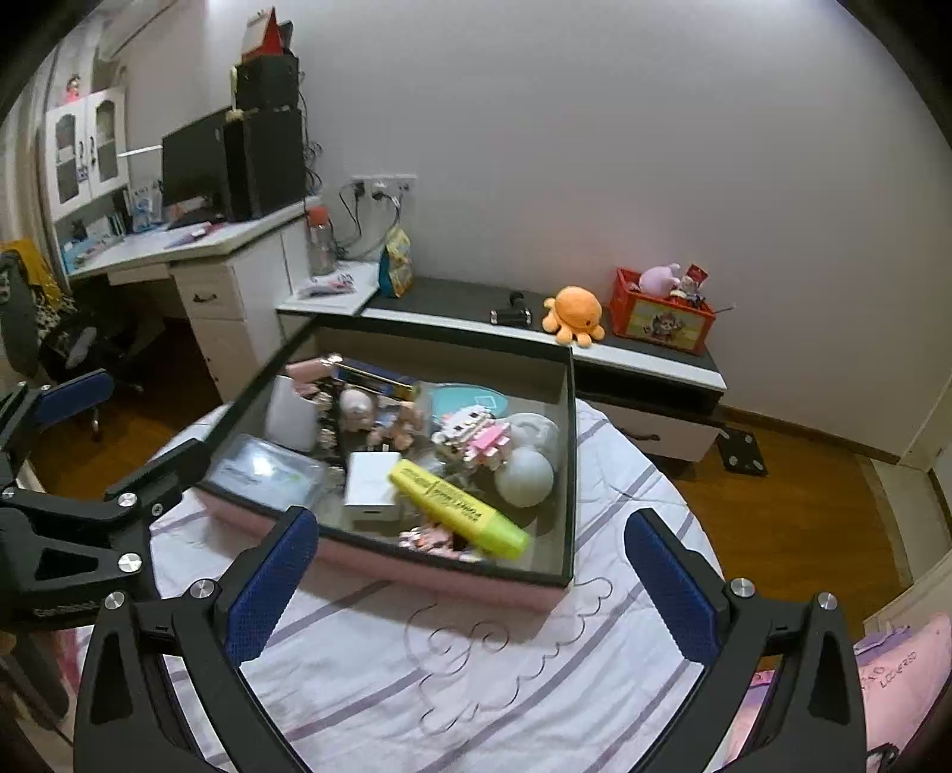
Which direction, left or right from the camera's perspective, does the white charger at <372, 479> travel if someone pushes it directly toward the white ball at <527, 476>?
right
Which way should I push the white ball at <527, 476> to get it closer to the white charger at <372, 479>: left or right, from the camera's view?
left
